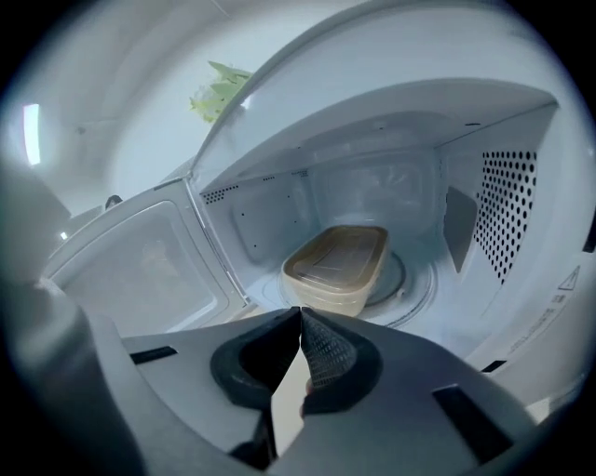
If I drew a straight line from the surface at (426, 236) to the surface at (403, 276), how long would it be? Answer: 11.9 centimeters
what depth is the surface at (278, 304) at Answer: 19.5 centimeters
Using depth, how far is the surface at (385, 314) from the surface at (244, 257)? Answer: 22.3 centimeters
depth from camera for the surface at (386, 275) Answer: 19.0 centimeters
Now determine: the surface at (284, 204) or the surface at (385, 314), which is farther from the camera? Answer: the surface at (284, 204)
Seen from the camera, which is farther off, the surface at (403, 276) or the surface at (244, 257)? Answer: the surface at (244, 257)
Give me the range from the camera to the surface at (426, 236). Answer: 22.1 centimeters
